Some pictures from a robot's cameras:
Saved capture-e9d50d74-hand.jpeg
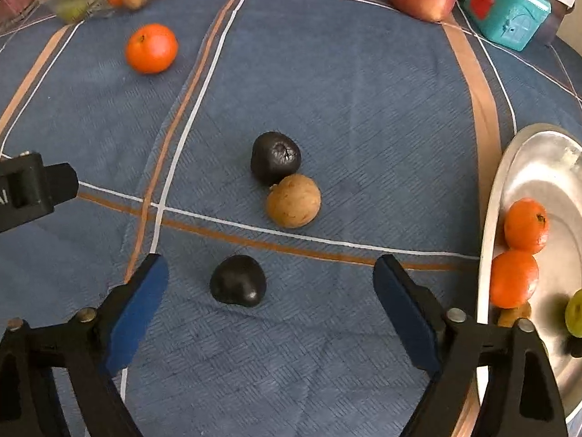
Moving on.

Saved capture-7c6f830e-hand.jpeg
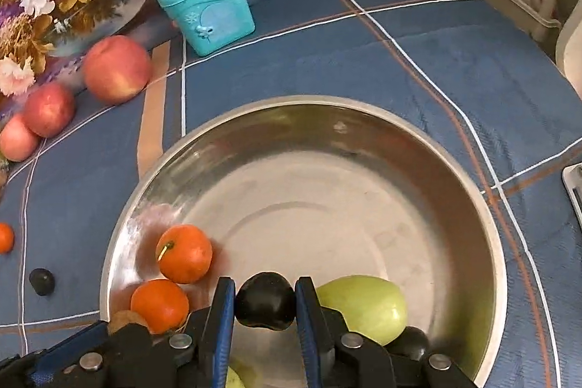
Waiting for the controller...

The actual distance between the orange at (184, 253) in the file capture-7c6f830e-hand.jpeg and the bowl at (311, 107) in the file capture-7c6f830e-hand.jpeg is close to 11.5 cm.
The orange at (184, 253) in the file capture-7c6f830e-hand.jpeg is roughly 3.4 cm across.
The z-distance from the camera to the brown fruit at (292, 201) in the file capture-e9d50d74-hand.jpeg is 12.4 cm.
